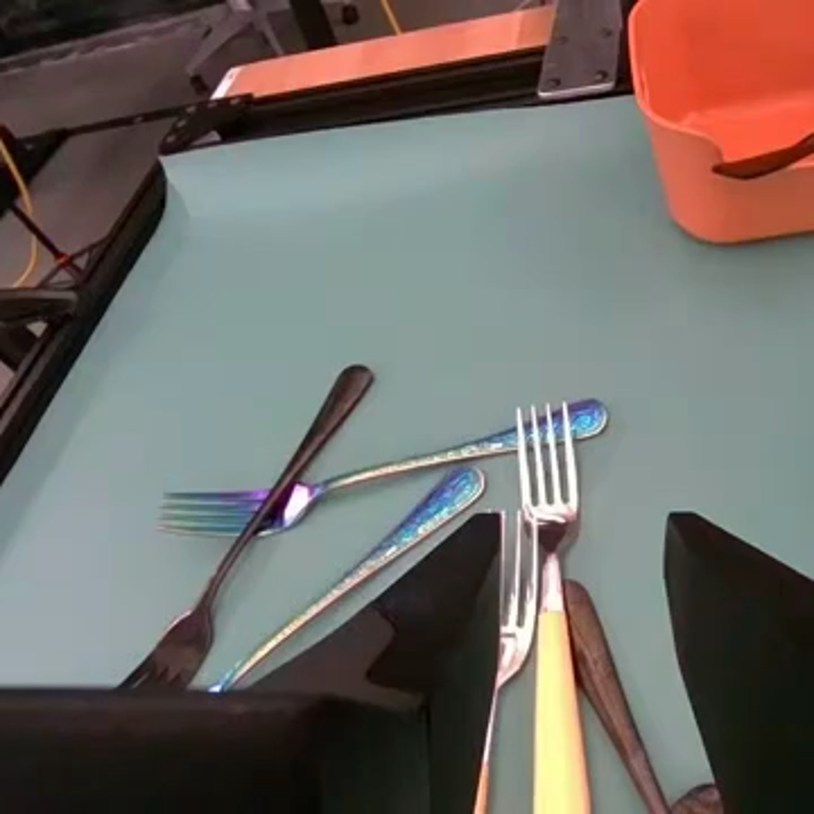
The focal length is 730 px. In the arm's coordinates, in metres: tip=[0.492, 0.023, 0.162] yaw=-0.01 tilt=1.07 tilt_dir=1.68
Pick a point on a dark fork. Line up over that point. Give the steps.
Dark fork: pixel (172, 663)
Spot straight below the gripper: (663, 805)
Error right in the picture ≈ -0.192 m
Error up in the picture ≈ 0.061 m
Picture right, in the arm's axes = (cos(yaw), sin(yaw)) = (cos(-0.01), sin(-0.01)) = (1.000, -0.010)
Picture up, in the arm's axes = (-sin(yaw), cos(yaw)) = (0.010, 1.000)
Move = error right × picture right + error up × picture up = -0.192 × (1.000, -0.010) + 0.061 × (0.010, 1.000) = (-0.191, 0.063) m
Target = tip + move = (0.492, 0.023) + (-0.191, 0.063) = (0.301, 0.086) m
Distance to move = √((-0.191)² + 0.063²) = 0.201 m
Lined up already (within 0.02 m)? 0.201 ≥ 0.02, so no
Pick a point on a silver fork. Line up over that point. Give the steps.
Silver fork: pixel (518, 584)
Spot straight below the gripper: (663, 805)
Error right in the picture ≈ -0.045 m
Error up in the picture ≈ 0.081 m
Picture right, in the arm's axes = (cos(yaw), sin(yaw)) = (cos(-0.01), sin(-0.01)) = (1.000, -0.010)
Picture up, in the arm's axes = (-sin(yaw), cos(yaw)) = (0.010, 1.000)
Move = error right × picture right + error up × picture up = -0.045 × (1.000, -0.010) + 0.081 × (0.010, 1.000) = (-0.044, 0.081) m
Target = tip + move = (0.492, 0.023) + (-0.044, 0.081) = (0.448, 0.104) m
Distance to move = √((-0.044)² + 0.081²) = 0.092 m
Lined up already (within 0.02 m)? 0.092 ≥ 0.02, so no
